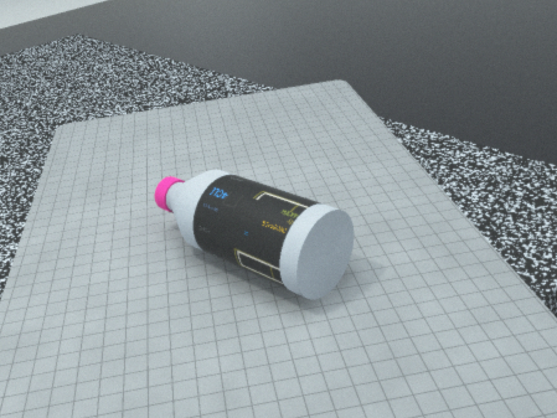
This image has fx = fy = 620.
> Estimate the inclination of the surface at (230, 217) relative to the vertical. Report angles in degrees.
around 41°
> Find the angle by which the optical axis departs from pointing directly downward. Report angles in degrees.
around 60°
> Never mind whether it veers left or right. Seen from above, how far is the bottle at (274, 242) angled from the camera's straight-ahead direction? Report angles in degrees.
around 46°
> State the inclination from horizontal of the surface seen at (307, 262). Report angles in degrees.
around 90°
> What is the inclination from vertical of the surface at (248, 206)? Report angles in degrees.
around 64°
